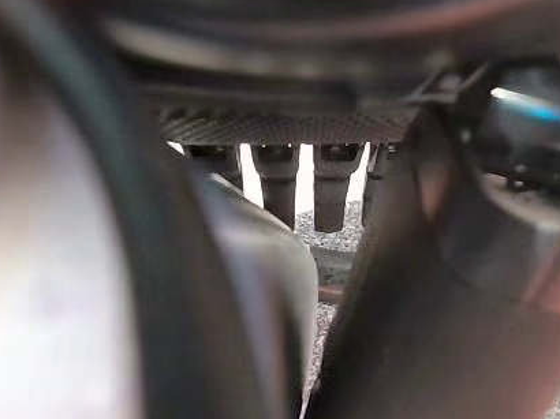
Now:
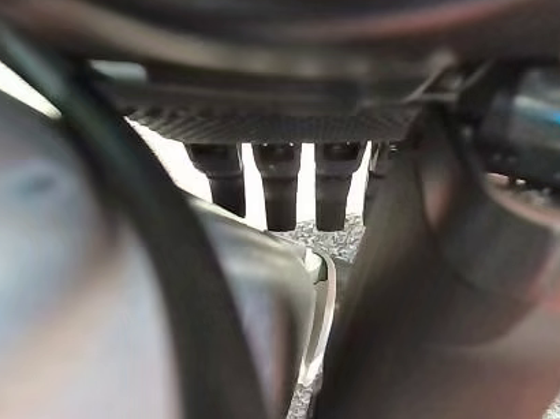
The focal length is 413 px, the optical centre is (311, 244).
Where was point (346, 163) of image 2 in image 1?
on the gripper
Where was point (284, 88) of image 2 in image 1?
on the gripper
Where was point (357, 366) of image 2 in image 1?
on the gripper
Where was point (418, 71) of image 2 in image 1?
on the gripper
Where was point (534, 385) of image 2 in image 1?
on the gripper
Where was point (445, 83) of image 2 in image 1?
on the gripper
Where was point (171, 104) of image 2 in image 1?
on the gripper
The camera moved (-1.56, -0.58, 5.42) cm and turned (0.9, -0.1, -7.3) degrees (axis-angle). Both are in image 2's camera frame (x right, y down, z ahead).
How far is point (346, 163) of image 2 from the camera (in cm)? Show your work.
Same point in image 1: it moves with the camera, so can't triangulate
Depth: about 12.1 cm
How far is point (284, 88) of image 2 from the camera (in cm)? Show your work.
Same point in image 1: it moves with the camera, so can't triangulate
Depth: about 6.5 cm
